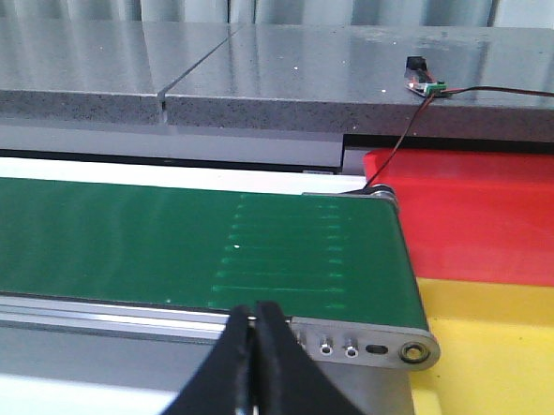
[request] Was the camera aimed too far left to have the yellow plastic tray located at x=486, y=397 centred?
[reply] Yes.
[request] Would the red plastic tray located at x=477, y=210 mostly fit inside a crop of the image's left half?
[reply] No.
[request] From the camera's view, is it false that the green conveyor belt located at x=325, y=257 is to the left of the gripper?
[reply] Yes.
